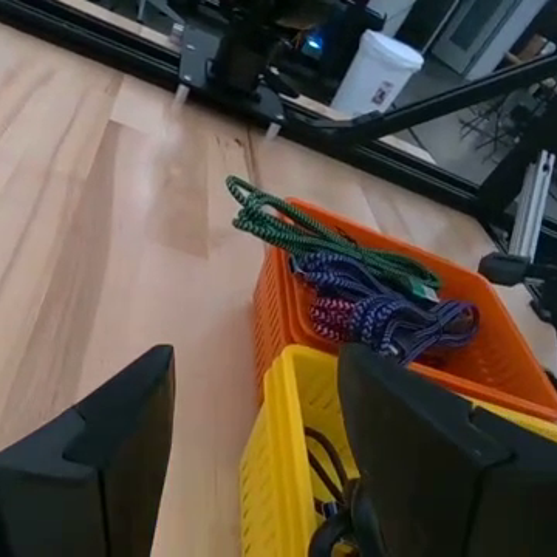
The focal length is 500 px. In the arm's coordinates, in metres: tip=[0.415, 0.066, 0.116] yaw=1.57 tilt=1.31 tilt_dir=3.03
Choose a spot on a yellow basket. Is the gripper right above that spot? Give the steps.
Yellow basket: at (280, 486)
Going straight down, the gripper lands: below the picture
Offset right in the picture ~ 0.040 m
Offset up in the picture ~ 0.020 m
Picture right, in the arm's axes = (cos(yaw), sin(yaw)) = (cos(1.57), sin(1.57)) = (0.001, 1.000)
Picture up, in the arm's axes = (-sin(yaw), cos(yaw)) = (-1.000, 0.001)
Move = offset right * picture right + offset up * picture up = 0.040 * (0.001, 1.000) + 0.020 * (-1.000, 0.001) = (-0.020, 0.040) m
New position = tip + move = (0.415, 0.066) + (-0.020, 0.040) = (0.395, 0.106) m
Distance to move = sqrt((-0.020)**2 + 0.040**2) = 0.045 m
Lined up (within 0.02 m)? 0.045 >= 0.02, so no
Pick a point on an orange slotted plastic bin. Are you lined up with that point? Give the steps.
Orange slotted plastic bin: at (491, 370)
Going straight down, the gripper lands: below the picture
Offset right in the picture ~ 0.189 m
Offset up in the picture ~ 0.126 m
Picture right, in the arm's axes = (cos(yaw), sin(yaw)) = (cos(1.57), sin(1.57)) = (0.001, 1.000)
Picture up, in the arm's axes = (-sin(yaw), cos(yaw)) = (-1.000, 0.001)
Move = offset right * picture right + offset up * picture up = 0.189 * (0.001, 1.000) + 0.126 * (-1.000, 0.001) = (-0.126, 0.189) m
New position = tip + move = (0.415, 0.066) + (-0.126, 0.189) = (0.289, 0.255) m
Distance to move = sqrt((-0.126)**2 + 0.189**2) = 0.227 m
Lined up (within 0.02 m)? 0.227 >= 0.02, so no
